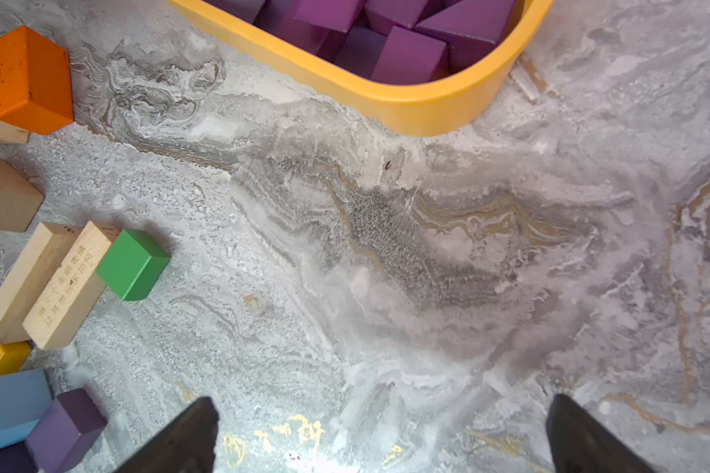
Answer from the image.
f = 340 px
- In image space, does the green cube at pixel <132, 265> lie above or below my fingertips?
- Above
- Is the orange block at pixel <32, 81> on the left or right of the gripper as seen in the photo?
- Left
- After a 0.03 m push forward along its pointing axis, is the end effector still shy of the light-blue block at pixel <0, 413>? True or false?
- True
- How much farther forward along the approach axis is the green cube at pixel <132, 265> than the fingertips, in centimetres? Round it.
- 10 cm
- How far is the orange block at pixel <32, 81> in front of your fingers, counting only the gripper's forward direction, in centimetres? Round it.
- 18 cm
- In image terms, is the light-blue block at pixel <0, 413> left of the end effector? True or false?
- True
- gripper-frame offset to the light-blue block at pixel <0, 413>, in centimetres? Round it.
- 21 cm left / 9 cm down / 6 cm forward
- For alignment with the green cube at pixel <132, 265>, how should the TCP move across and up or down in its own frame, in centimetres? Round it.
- 15 cm left / 2 cm down
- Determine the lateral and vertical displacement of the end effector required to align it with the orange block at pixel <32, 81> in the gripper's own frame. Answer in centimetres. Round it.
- 23 cm left / 7 cm up
